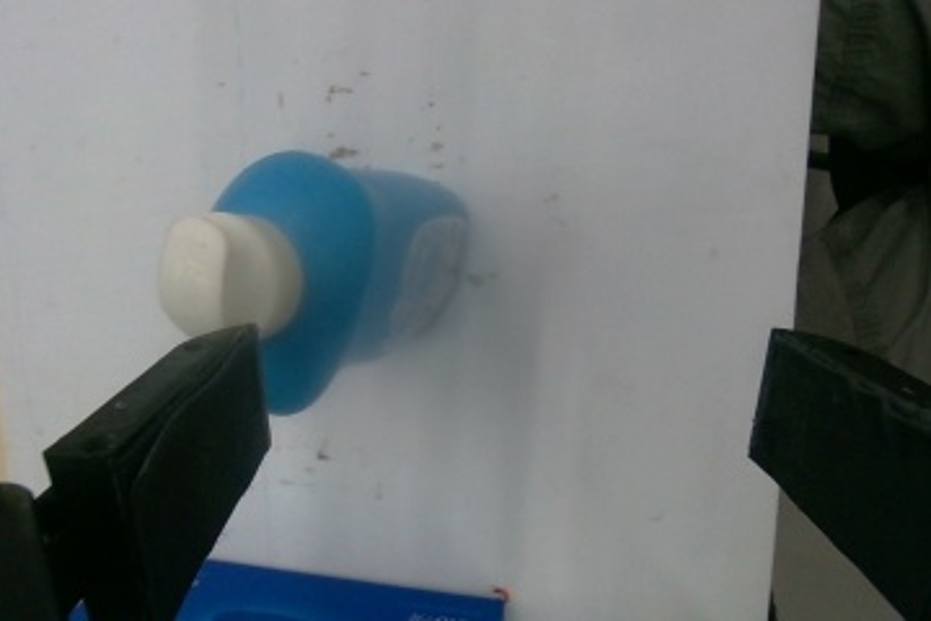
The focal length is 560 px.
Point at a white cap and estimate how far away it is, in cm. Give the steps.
Position in the image: (231, 267)
Endpoints: (161, 274), (301, 274)
Size in pixels = 301 - 161 = 140 px
True size: about 3.1 cm
Depth = focal length * true size / size in pixels = 560 * 3.1 / 140 = 12.4 cm
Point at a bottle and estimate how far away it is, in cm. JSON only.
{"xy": [319, 257], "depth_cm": 14.7}
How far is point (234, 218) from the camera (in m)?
0.13
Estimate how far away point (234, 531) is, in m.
0.37
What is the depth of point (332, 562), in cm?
35.5
